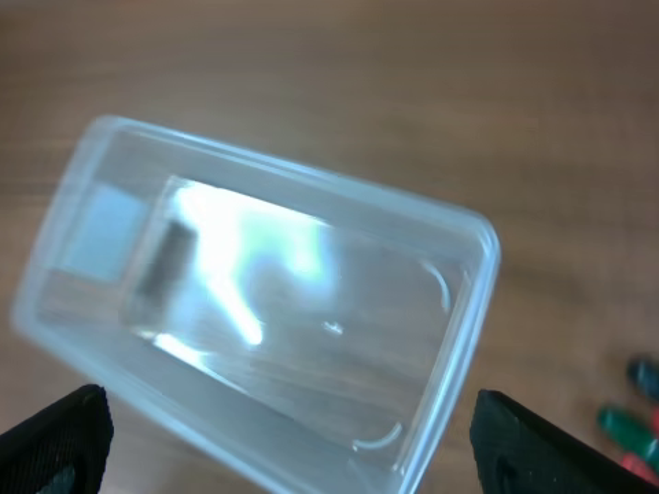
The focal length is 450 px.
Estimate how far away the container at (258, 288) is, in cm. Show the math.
Actual size ~ 25.8 cm
Edge pixels: (210, 453), (290, 162)
Size in the image = sqrt((290 - 210)**2 + (453 - 162)**2) = 302 px
Depth = focal length * actual size / size in the image = 450 * 25.8 / 302 = 38.4 cm
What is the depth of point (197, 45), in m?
0.47
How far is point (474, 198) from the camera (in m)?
0.34
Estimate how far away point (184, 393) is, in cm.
38.7
